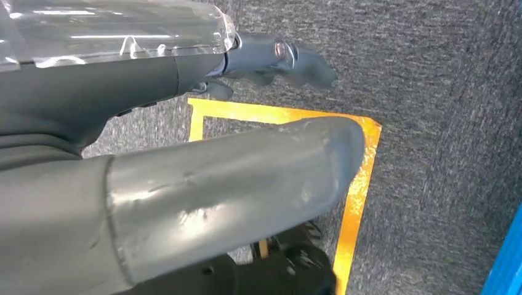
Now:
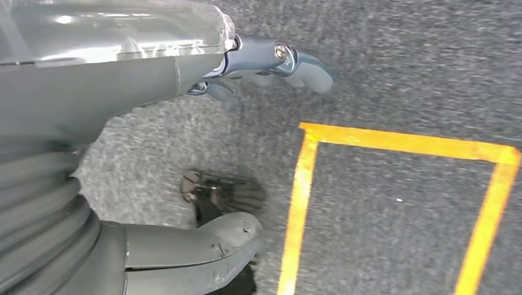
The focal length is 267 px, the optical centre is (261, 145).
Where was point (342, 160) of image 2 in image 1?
[407, 153]
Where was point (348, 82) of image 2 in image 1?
[411, 60]
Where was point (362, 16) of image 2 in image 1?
out of view
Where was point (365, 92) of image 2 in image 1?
[433, 69]
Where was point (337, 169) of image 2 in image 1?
[401, 165]
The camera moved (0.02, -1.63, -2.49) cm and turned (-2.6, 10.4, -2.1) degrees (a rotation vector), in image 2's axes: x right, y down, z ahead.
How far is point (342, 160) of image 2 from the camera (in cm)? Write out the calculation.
Match in image 1: (407, 153)
Lens distortion: small
Corrected for the turn = (407, 153) rotated by (2.6, -10.4, 2.1) degrees = (349, 145)
Disparity in y = 145 - 160 = -15 px
Pixels from centre = 145 - 145 = 0 px
Depth = (focal length * move down - pixels from centre * move ahead) / disparity = (267 * (-1.63) - 0 * (-2.49)) / (-15) = (-435.21 - 0) / (-15) = -435.21 / (-15) = 29.0 cm
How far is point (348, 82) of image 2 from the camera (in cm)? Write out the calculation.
Match in image 1: (411, 60)
Lens distortion: small
Corrected for the turn = (411, 60) rotated by (2.6, -10.4, 2.1) degrees = (357, 58)
Disparity in y = 58 - 82 = -24 px
Pixels from centre = 58 - 145 = -87 px
Depth = (focal length * move down - pixels from centre * move ahead) / disparity = (267 * (-1.63) - (-87) * (-2.49)) / (-24) = (-435.21 - 216.63) / (-24) = -651.84 / (-24) = 27.2 cm
